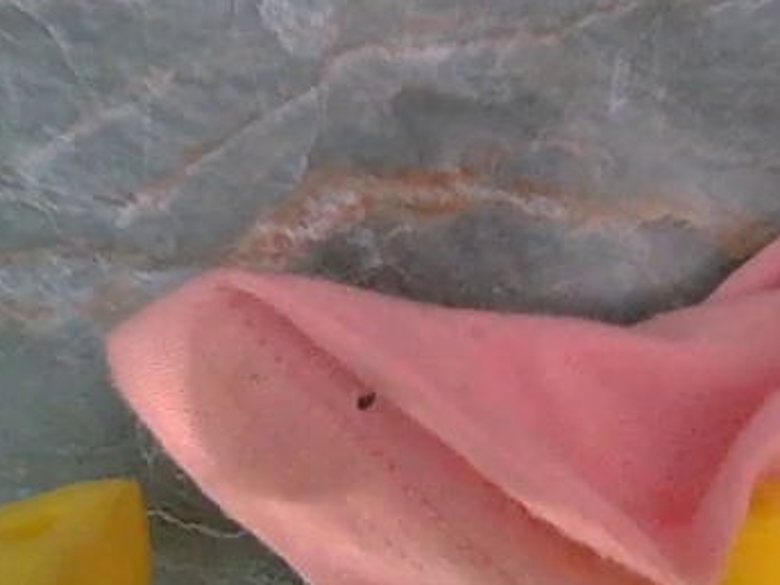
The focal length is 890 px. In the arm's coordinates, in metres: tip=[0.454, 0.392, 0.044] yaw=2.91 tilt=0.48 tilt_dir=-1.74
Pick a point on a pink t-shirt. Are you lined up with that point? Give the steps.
Pink t-shirt: pixel (556, 443)
Where the gripper would land: (433, 509)
Gap right in the image ≈ 0.014 m
Gap up in the image ≈ 0.007 m
Image right, in the arm's axes = (cos(yaw), sin(yaw)) = (cos(2.91), sin(2.91)) = (-0.973, 0.230)
Image up, in the arm's axes = (-sin(yaw), cos(yaw)) = (-0.230, -0.973)
Move = gap right · image right + gap up · image up = 0.014 · (-0.973, 0.230) + 0.007 · (-0.230, -0.973) = (-0.015, -0.004) m
Target = tip + move = (0.454, 0.392) + (-0.015, -0.004) = (0.439, 0.388) m
Length of the move = √((-0.015)² + (-0.004)²) = 0.016 m
Lined up (within 0.02 m)? 0.016 < 0.02, so yes
